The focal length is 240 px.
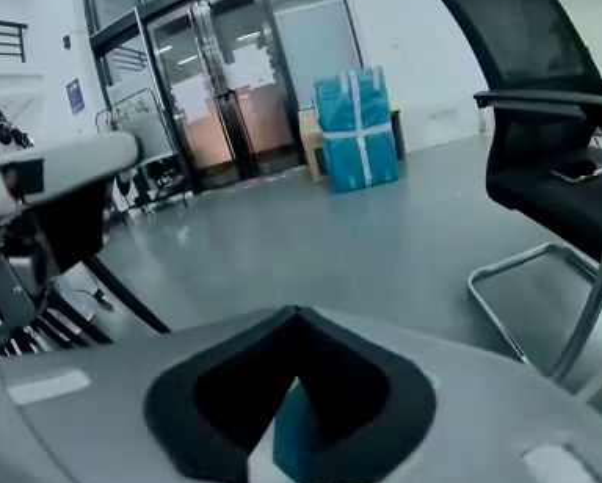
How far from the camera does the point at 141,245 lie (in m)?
1.981

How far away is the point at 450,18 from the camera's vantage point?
1631 mm

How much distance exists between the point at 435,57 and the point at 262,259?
271.6 cm

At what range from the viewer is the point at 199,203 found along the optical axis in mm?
2681

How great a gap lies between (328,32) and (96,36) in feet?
10.475

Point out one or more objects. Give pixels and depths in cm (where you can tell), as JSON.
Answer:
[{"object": "black office chair", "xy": [566, 143]}, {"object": "blue wrapped package", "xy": [355, 146], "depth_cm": 160.5}]

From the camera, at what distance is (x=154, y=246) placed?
1.868m

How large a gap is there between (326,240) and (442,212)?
659 mm

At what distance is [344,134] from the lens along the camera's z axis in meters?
1.558

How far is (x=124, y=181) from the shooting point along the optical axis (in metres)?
2.591

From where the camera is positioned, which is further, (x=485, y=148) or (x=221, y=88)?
(x=221, y=88)

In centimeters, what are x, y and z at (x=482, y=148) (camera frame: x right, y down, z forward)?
(173.1, -80.8, 181.8)

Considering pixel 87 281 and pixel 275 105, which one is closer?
pixel 87 281

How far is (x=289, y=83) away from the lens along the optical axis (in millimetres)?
2309

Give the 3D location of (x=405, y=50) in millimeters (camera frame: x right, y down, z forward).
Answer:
(1139, -1962, 1891)

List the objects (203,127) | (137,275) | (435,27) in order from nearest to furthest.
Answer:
(137,275)
(435,27)
(203,127)

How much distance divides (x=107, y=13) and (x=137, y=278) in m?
3.659

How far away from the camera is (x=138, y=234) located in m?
2.282
